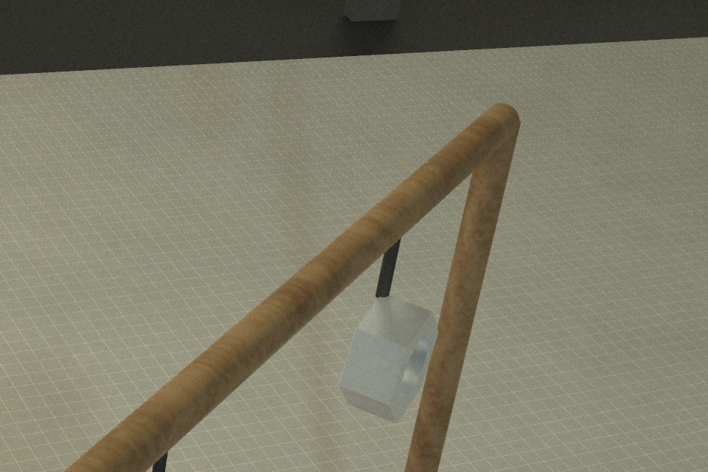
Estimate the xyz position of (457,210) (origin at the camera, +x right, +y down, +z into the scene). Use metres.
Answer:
(0.054, -0.013, 0.944)

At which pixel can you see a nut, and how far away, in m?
(389,358), 0.430 m

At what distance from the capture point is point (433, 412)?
0.529m

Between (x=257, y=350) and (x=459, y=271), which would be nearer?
(x=257, y=350)

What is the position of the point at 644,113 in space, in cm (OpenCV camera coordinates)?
(17.7, -7.5, 110.3)

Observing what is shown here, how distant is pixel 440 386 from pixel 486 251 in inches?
1.79

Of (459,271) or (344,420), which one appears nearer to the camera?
(459,271)

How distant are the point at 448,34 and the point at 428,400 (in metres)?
2.739

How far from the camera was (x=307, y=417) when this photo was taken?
752 millimetres

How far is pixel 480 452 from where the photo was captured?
2.464ft

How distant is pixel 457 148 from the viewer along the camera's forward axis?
1.501ft

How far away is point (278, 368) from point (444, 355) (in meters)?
0.268

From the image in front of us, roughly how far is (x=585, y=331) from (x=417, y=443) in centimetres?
33.2

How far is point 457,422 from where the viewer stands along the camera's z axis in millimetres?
768

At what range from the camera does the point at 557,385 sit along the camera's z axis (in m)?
0.808

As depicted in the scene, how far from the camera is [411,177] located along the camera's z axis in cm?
44.0

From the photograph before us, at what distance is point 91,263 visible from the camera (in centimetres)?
83.1

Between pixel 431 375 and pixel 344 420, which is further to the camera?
pixel 344 420
